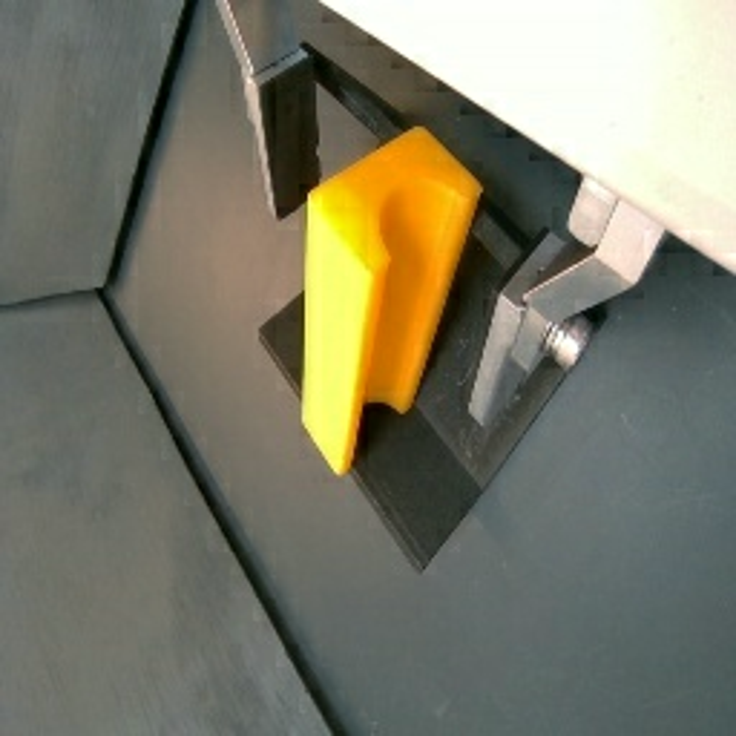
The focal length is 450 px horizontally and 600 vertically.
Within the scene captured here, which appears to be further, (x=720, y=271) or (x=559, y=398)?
(x=559, y=398)

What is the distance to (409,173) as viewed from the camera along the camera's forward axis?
0.443 ft

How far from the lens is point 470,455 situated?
20.6 cm

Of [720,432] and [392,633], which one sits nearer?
[720,432]

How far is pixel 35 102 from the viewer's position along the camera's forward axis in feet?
1.00

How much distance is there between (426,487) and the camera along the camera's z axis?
0.20 meters

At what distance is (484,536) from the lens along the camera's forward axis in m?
0.21

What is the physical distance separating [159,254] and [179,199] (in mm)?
38

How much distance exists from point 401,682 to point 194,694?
12.5cm

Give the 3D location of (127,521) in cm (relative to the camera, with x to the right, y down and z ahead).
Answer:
(-15.8, 7.9, 30.4)

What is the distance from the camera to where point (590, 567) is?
0.614 feet

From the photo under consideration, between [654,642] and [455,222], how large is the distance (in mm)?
150

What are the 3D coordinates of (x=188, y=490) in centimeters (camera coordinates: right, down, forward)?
(-11.9, 6.4, 31.1)

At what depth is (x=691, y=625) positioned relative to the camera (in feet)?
0.56

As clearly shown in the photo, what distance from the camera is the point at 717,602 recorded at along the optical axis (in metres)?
0.17

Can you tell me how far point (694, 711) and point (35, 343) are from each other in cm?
44.5

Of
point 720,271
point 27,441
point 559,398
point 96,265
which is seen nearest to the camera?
point 720,271

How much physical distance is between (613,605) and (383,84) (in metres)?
0.21

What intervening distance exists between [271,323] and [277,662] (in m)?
0.16

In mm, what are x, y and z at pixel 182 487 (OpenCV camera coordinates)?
(-124, 63, 312)

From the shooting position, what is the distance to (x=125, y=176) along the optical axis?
1.068 ft

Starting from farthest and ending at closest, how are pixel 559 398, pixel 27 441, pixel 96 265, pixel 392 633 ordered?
pixel 96 265, pixel 27 441, pixel 392 633, pixel 559 398

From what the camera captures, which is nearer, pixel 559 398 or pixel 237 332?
pixel 559 398
